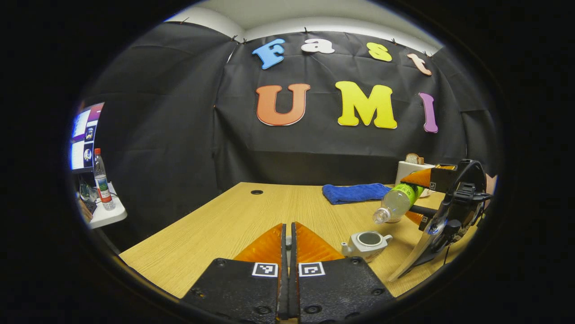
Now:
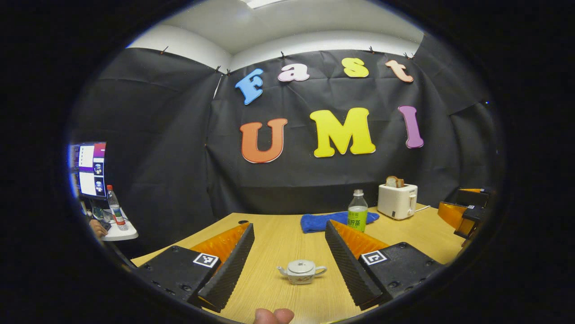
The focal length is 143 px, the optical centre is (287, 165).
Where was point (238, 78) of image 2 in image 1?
[256, 46]
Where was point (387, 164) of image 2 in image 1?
[405, 143]
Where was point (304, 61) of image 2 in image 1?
[328, 38]
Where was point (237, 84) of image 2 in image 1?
[254, 51]
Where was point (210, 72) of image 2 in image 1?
[225, 40]
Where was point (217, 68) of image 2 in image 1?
[233, 37]
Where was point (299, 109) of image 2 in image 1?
[323, 78]
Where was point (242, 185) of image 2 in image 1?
[254, 150]
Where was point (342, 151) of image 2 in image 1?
[366, 122]
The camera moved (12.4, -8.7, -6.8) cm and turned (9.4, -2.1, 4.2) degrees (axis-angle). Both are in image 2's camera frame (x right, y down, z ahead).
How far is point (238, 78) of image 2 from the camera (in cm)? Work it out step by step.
Same point in image 1: (256, 46)
Lens distortion: too large to triangulate
Depth by eye ≈ 96.2 cm
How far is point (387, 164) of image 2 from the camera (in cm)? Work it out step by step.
Same point in image 1: (405, 143)
Lens distortion: too large to triangulate
Depth by eye ≈ 64.4 cm
